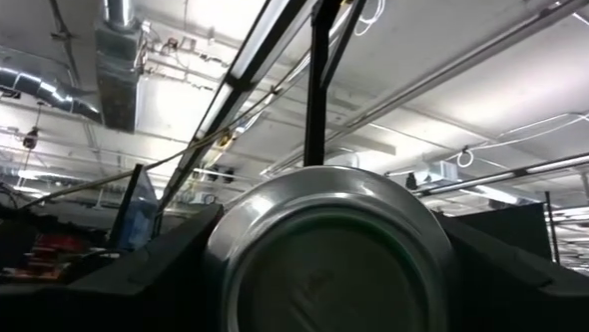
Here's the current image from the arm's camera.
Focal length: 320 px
The distance from the camera to the surface at x=94, y=5 is 2.35 m.
Comparing how far the surface at x=533, y=241 and the surface at x=44, y=49 are from the camera, the farther is the surface at x=44, y=49.
Of the surface at x=344, y=283 and the surface at x=43, y=165, the one with the larger depth is the surface at x=43, y=165.
The depth of the surface at x=203, y=31 is 2.63 m.
Relative to the camera, the surface at x=250, y=201 sits at a depth of 0.08 m.
Measured point to point, the surface at x=203, y=31 and the surface at x=533, y=241 are 2.84 m apart.
